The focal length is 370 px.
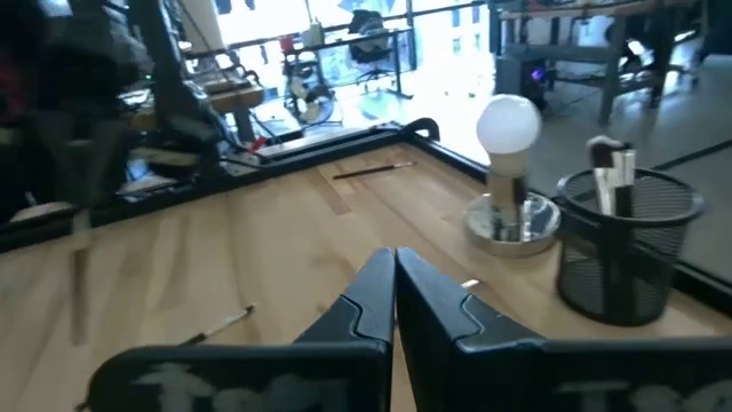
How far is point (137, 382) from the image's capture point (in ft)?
0.110

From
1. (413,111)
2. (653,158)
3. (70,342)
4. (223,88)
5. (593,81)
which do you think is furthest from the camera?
(413,111)

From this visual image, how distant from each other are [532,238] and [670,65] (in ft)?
13.833

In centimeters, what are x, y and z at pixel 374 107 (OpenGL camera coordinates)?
(12.1, 108.8, -421.0)

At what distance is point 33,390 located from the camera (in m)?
0.315

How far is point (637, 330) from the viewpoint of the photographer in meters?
0.285

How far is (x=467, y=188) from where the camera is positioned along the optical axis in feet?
1.727

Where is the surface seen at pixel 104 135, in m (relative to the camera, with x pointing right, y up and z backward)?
(-0.185, 0.048, -0.264)

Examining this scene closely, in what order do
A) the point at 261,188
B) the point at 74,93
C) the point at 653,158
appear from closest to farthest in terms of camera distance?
the point at 74,93 → the point at 261,188 → the point at 653,158

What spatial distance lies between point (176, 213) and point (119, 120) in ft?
1.130

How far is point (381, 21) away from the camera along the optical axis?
4.344 metres

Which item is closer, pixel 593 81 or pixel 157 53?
pixel 157 53

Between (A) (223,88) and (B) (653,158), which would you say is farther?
(B) (653,158)

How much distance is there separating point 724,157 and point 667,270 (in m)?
2.733

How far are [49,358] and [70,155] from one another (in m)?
0.228

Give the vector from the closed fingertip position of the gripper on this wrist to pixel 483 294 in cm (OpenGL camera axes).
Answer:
(9.9, -6.5, -23.1)

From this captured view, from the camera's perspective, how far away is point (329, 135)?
0.788m

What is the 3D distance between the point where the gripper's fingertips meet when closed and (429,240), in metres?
0.325

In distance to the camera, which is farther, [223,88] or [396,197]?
[223,88]

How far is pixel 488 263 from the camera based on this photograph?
0.378m

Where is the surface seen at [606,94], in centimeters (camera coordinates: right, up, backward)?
(190.2, 85.2, -288.5)

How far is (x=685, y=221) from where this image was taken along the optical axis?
0.791 ft

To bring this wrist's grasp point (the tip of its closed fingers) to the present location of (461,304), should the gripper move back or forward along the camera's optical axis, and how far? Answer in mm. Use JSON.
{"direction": "back", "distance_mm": 39}

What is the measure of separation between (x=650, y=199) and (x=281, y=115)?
388.6cm

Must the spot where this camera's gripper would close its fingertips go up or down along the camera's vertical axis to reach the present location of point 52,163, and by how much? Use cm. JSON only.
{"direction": "up", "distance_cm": 4.6}

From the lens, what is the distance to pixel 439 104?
3.977 meters

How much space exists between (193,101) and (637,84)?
3597 millimetres
